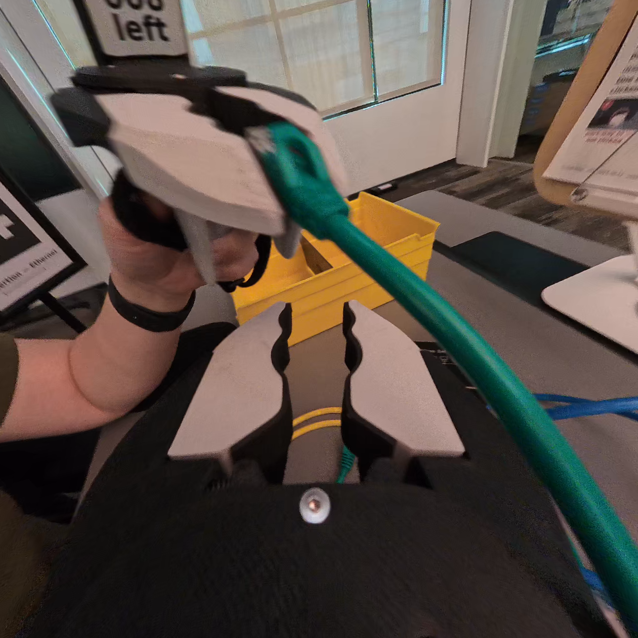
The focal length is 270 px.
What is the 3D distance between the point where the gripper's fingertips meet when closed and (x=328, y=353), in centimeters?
22.3

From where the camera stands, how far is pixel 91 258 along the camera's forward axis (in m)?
2.19

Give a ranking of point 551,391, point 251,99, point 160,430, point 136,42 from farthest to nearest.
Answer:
point 551,391, point 136,42, point 251,99, point 160,430

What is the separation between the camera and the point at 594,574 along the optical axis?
6.36 inches

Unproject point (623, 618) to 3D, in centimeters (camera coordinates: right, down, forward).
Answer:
(4.5, 4.4, 4.0)

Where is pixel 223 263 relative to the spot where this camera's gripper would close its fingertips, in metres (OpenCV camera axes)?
(-0.056, -0.027, 0.016)

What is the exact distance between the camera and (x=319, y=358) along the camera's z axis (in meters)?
0.36

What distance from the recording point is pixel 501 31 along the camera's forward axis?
2174 millimetres

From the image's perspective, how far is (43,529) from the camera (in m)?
0.27

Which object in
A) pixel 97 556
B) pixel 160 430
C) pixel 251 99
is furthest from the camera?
pixel 251 99

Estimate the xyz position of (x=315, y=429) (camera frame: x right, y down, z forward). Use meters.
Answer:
(-0.004, 0.118, 0.285)

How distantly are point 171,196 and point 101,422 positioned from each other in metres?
0.36

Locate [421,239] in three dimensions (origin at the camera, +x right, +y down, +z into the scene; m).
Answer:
(0.134, -0.105, 0.352)

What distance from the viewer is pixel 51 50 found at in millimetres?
1735

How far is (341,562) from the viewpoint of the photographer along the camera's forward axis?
43mm

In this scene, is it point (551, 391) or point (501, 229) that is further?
point (501, 229)

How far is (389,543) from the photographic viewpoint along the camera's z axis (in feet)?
0.15

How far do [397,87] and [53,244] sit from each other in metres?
3.07

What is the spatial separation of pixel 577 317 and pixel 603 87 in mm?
224

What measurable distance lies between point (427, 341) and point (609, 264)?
27.6 cm

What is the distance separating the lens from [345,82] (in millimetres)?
2384

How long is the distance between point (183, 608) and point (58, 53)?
9.824 ft

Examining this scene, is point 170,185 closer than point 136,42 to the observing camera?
Yes

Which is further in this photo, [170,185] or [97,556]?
[170,185]

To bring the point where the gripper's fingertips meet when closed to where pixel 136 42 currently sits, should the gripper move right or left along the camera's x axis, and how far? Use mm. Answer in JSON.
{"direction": "left", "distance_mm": 87}

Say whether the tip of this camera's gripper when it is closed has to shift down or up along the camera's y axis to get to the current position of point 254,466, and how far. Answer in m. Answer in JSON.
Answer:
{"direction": "down", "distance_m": 0.040}

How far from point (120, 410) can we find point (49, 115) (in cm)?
239.3
